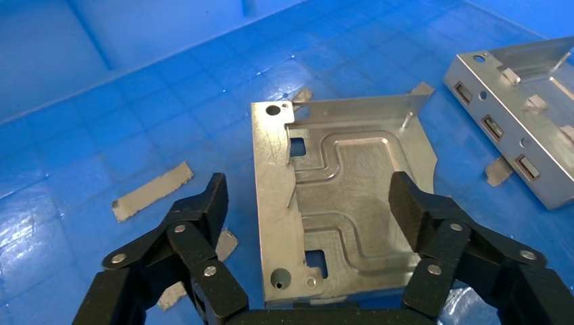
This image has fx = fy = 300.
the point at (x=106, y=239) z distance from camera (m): 0.219
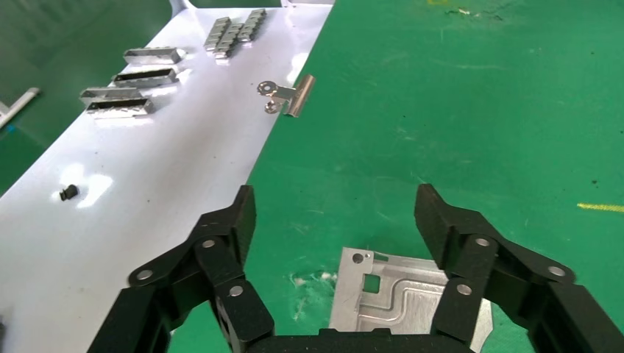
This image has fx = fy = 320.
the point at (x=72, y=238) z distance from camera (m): 0.447
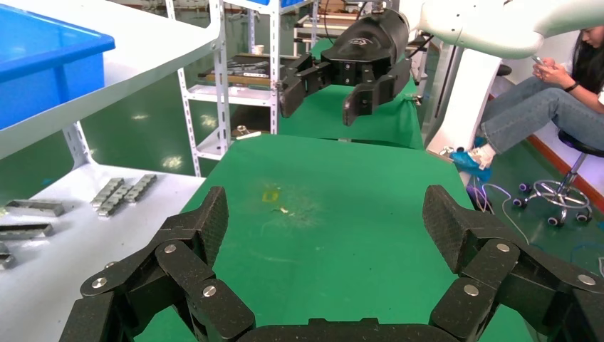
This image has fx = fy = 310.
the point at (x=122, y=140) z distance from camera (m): 2.337
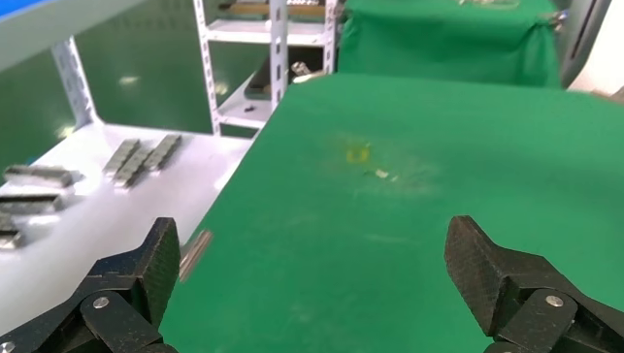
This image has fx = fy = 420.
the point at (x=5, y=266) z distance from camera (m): 0.579
